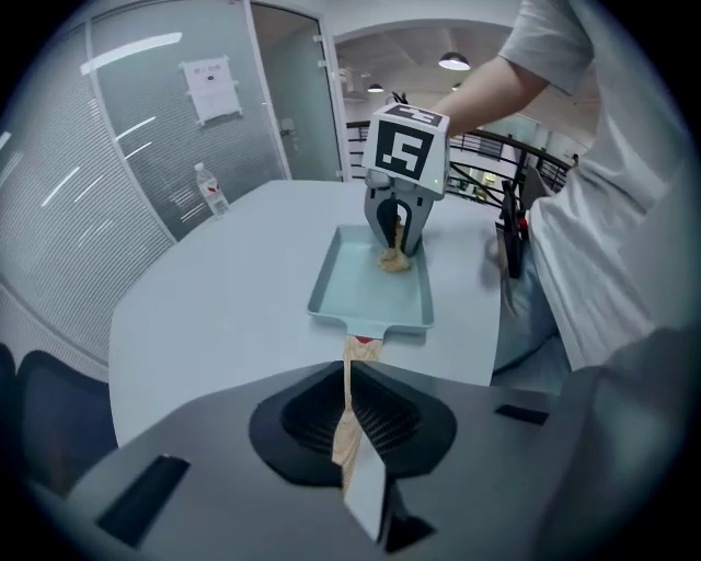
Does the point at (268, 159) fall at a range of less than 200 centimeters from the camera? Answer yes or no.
yes
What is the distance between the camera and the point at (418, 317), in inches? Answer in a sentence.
Measured from the camera, the point at (418, 317) is 8.4 inches away.
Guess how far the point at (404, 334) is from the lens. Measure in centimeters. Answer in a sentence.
The camera sees the point at (404, 334) at a depth of 20.6 centimeters.
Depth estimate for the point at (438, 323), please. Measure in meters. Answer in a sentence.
The point at (438, 323) lies at roughly 0.207 meters from the camera.
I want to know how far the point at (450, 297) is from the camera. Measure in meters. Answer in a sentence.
The point at (450, 297) is at a depth of 0.230 meters.
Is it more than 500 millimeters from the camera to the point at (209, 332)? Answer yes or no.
no
